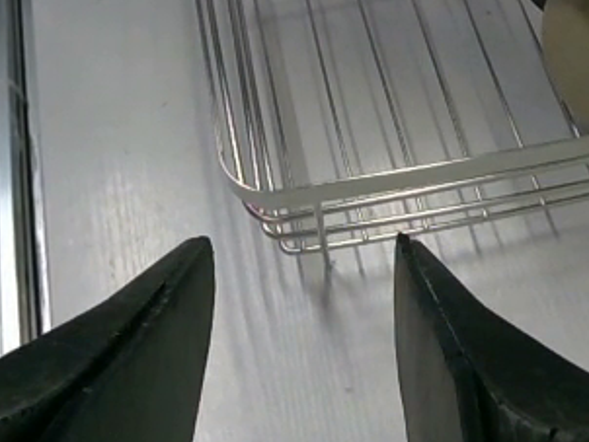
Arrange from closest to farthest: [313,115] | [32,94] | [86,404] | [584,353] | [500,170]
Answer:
1. [86,404]
2. [500,170]
3. [584,353]
4. [313,115]
5. [32,94]

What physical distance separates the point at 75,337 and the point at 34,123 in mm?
391

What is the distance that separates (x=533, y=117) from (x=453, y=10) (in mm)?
90

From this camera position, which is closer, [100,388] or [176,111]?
[100,388]

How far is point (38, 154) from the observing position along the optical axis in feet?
1.469

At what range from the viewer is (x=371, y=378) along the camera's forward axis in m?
0.367

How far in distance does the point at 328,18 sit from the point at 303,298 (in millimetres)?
186

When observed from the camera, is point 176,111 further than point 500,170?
Yes

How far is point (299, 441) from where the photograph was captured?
0.357 meters

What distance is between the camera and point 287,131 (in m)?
0.436

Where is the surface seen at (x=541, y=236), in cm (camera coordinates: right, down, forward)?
(12.6, 0.8, 38.9)

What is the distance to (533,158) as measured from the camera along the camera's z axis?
0.298 m

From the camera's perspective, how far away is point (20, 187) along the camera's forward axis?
0.437m

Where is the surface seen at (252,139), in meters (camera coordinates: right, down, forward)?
(-0.023, -0.046, 0.429)

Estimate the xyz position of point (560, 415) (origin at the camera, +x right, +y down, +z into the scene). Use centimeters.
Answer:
(2.4, 1.7, 6.8)

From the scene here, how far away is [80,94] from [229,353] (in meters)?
0.191

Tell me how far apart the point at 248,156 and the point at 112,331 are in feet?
1.105

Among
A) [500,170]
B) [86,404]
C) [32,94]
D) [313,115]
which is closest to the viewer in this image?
[86,404]

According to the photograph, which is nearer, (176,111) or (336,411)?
(336,411)

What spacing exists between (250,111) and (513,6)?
17.7 cm

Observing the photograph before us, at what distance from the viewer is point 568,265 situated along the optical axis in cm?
38.0

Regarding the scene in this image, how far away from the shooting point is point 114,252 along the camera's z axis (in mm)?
412

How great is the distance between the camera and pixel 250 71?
45.9 cm
